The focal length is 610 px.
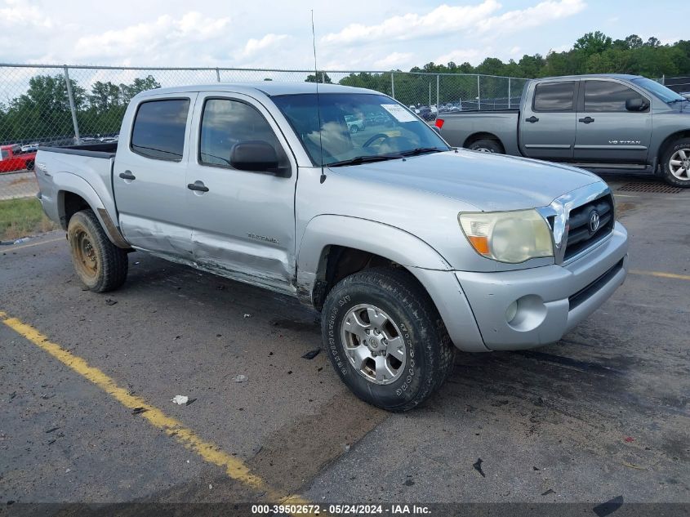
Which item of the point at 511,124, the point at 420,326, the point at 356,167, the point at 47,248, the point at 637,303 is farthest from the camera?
the point at 511,124

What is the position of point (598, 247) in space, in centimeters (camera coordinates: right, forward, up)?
(152, 364, 7)

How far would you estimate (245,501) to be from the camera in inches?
111

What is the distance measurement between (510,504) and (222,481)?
1.36m

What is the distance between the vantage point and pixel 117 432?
3471 millimetres

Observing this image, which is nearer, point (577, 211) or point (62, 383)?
point (577, 211)

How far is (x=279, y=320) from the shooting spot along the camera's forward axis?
5.10 metres

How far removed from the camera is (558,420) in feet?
11.0

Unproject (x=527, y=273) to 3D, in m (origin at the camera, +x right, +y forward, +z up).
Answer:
(0.94, 3.11, -0.08)

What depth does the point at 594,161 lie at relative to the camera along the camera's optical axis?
1040cm

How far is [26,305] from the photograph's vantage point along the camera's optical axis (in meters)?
5.77

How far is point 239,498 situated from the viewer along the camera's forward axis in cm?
284

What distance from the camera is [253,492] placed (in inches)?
113

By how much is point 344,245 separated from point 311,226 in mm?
286

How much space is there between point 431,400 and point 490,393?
371 mm

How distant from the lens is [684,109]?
9.61 meters

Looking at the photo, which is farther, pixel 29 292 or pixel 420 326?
pixel 29 292

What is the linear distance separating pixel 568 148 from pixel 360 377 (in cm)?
834

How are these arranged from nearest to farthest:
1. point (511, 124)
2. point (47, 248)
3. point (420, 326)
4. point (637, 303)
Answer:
point (420, 326) < point (637, 303) < point (47, 248) < point (511, 124)

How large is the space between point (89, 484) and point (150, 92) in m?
3.40

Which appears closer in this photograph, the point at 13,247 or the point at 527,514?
the point at 527,514

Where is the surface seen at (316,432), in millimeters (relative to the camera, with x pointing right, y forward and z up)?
(-158, 3361, -961)

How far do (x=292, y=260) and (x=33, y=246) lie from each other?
5969 millimetres
